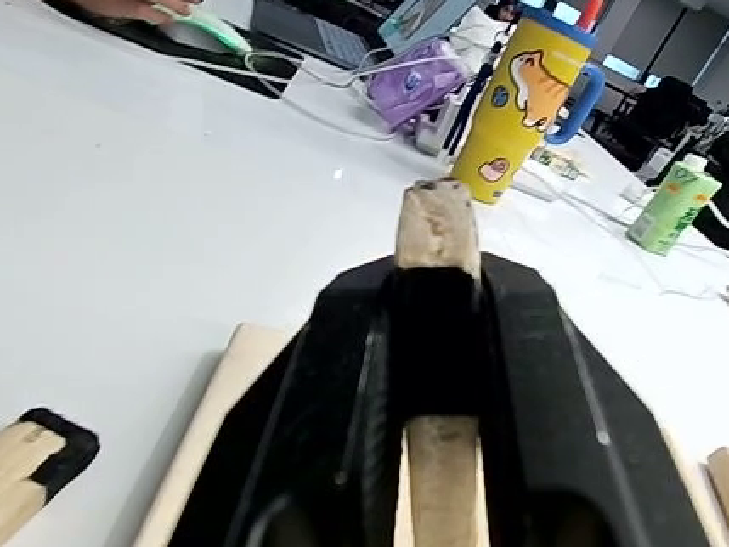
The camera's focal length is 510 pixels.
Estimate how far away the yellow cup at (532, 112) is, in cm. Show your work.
Actual size ≈ 20.2 cm
Edge pixels: (487, 203), (575, 28)
Size in the image = sqrt((575 - 487)^2 + (203 - 28)^2) = 196 px
Depth = focal length * actual size / size in the image = 510 * 20.2 / 196 = 52.6 cm
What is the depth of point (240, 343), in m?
0.214
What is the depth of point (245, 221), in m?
0.336
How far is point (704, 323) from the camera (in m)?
0.567
